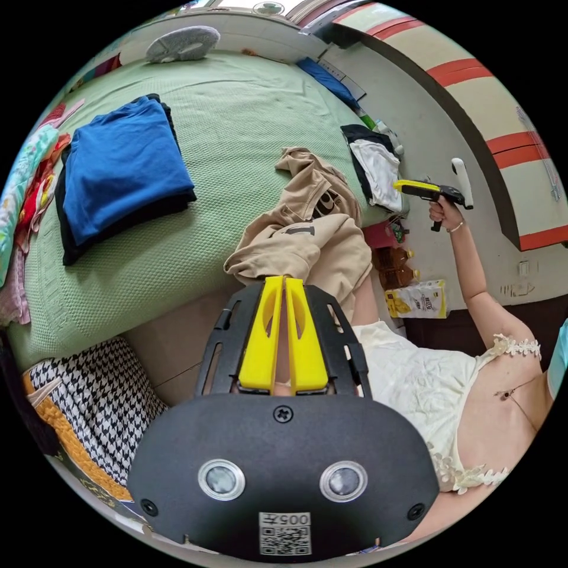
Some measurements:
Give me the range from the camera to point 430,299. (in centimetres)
103.3 cm
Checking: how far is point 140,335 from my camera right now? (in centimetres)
53.2 cm
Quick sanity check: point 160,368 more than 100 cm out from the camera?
no
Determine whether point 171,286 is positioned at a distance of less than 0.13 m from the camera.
no
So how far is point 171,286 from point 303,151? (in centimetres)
50.9 cm
